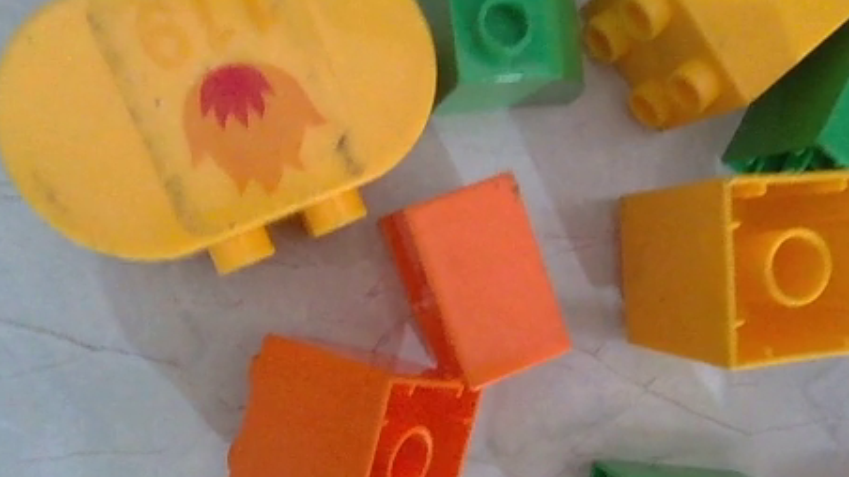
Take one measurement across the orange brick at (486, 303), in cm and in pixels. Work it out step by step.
Real size ~ 3.0 cm
Edges: (445, 196), (512, 372)
Size in the image = sqrt((512 - 445)**2 + (372 - 196)**2) = 188 px
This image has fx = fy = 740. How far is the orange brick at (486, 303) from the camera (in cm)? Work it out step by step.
Distance from the camera = focal length * real size / size in the image = 740 * 3.0 / 188 = 11.8 cm
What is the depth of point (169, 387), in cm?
13.7
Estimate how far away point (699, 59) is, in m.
0.130
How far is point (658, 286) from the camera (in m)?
0.142
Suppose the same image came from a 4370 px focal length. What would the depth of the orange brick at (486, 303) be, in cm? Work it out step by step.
Distance from the camera = focal length * real size / size in the image = 4370 * 3.0 / 188 = 69.7 cm
